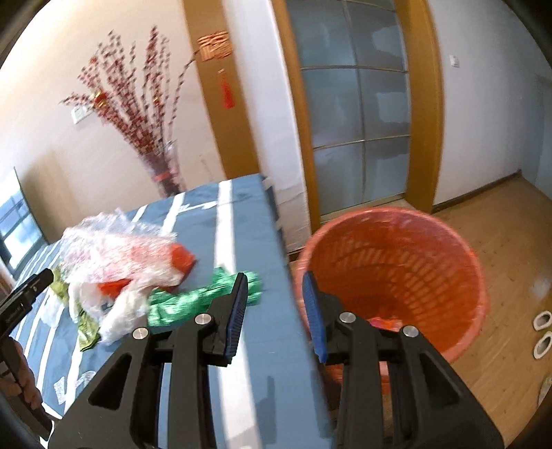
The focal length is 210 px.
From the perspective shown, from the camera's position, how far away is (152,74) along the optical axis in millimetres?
451

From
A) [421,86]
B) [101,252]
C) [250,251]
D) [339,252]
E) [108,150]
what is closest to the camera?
[101,252]

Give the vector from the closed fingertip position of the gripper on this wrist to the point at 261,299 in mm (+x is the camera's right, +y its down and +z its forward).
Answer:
(-17, 51, 109)

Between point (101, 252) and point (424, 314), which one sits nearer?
point (101, 252)

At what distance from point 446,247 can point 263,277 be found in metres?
0.30

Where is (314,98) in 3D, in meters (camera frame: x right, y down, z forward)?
(0.233, -0.747, 1.089)

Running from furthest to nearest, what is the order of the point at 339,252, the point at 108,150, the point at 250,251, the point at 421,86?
the point at 421,86 > the point at 108,150 > the point at 339,252 > the point at 250,251

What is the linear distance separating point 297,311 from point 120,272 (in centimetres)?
22.1

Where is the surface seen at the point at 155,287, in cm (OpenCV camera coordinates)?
(-14.4, 7.5, 22.0)

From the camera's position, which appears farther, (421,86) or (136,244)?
(421,86)

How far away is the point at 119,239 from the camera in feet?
0.80

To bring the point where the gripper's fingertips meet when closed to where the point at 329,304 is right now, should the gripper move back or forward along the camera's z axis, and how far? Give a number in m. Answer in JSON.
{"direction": "back", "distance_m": 0.041}

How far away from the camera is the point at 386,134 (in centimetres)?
127.7

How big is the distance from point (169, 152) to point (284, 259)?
0.50 m

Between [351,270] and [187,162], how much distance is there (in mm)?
820

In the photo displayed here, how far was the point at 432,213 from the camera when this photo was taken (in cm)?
138.2

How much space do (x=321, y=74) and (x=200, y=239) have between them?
1.19 m

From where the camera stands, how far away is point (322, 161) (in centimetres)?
132.8

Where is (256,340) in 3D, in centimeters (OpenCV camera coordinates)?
(-1.9, 11.8, 19.6)

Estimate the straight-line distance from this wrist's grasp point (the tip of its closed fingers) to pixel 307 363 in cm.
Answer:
10.4

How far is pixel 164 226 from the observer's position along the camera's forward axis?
423 mm

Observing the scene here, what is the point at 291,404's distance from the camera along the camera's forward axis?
135 mm

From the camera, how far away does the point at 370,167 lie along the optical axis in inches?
55.37

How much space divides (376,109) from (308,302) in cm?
149.9

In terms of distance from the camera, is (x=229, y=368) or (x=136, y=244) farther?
(x=136, y=244)

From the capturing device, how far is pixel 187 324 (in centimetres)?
7.0

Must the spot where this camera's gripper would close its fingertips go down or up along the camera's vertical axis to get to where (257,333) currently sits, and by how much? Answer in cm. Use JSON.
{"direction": "down", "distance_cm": 7.7}
